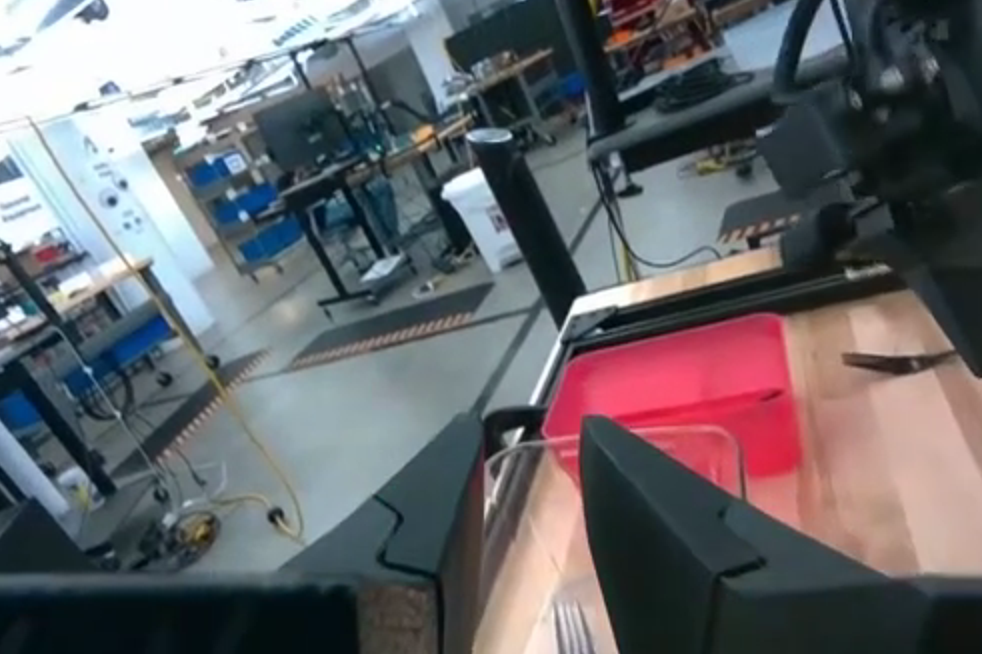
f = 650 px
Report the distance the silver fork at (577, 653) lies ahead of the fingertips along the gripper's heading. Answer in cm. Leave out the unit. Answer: 20
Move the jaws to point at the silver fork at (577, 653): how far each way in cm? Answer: right: 5; down: 26
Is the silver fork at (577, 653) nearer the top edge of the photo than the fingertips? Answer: no
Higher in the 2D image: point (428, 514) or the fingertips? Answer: the fingertips
